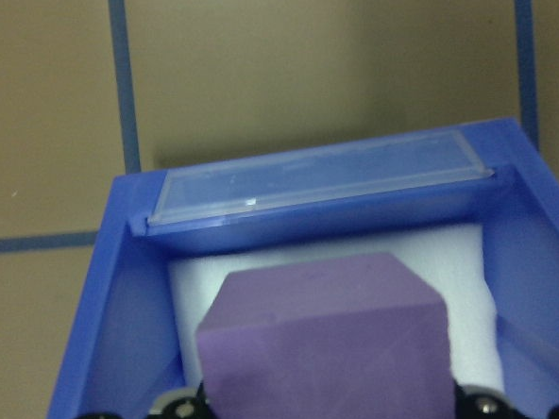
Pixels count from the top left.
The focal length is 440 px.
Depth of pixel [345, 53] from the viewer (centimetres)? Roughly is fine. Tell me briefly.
Relative to the camera, pixel [345, 53] sits at a depth of 28 cm.

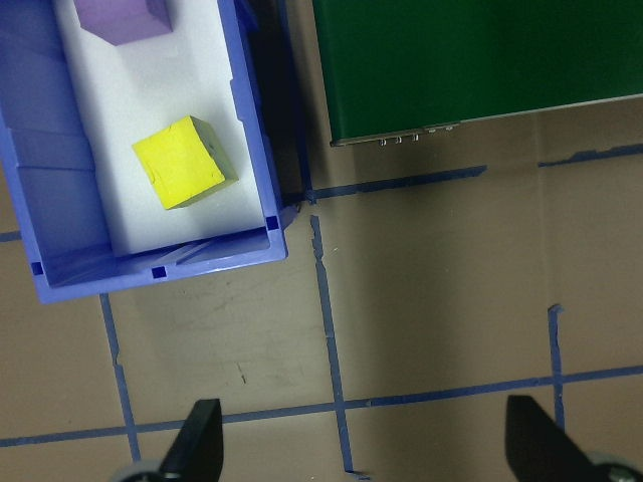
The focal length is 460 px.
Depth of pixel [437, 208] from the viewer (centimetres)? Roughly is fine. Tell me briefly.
Relative to the camera, pixel [437, 208] sits at a depth of 49 cm.

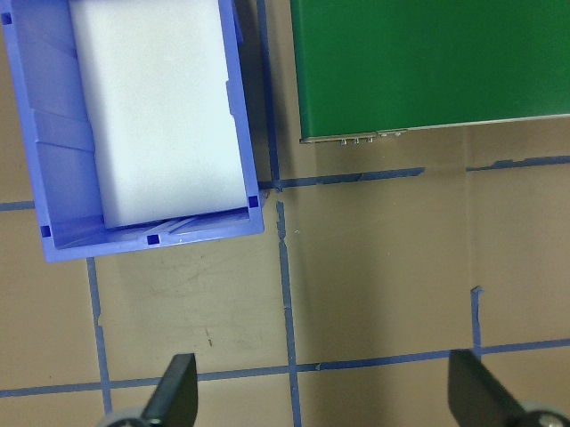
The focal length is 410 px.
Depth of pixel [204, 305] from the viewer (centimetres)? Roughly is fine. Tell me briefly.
Relative to the camera, pixel [204, 305] sits at a depth of 54 cm.

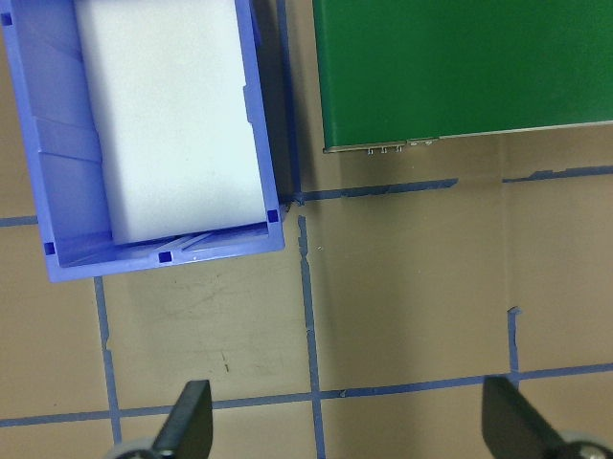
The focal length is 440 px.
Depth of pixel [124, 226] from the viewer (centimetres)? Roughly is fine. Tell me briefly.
Relative to the camera, pixel [124, 226] sits at a depth of 48 cm.

